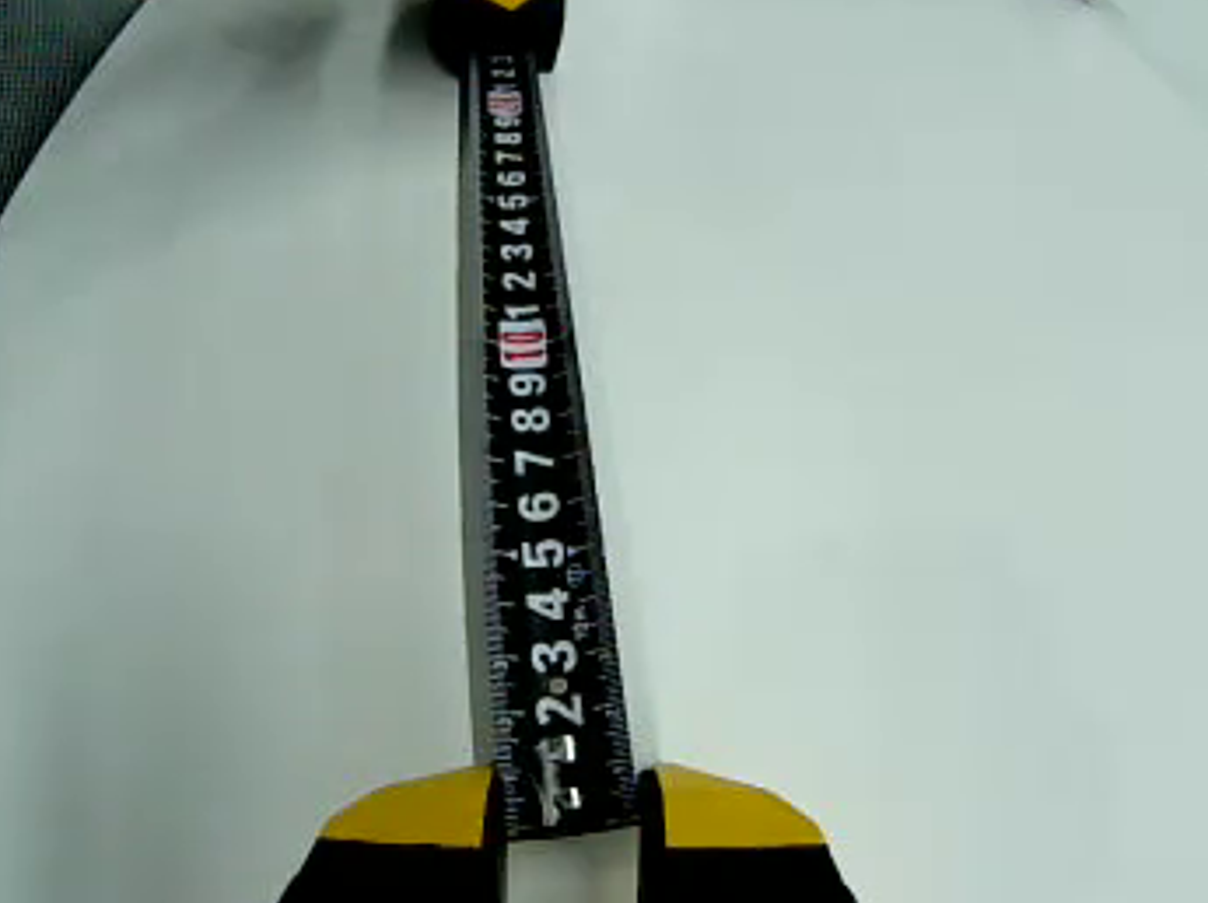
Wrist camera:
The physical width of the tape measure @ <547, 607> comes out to 1 inch.
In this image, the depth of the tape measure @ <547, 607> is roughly 5 inches.
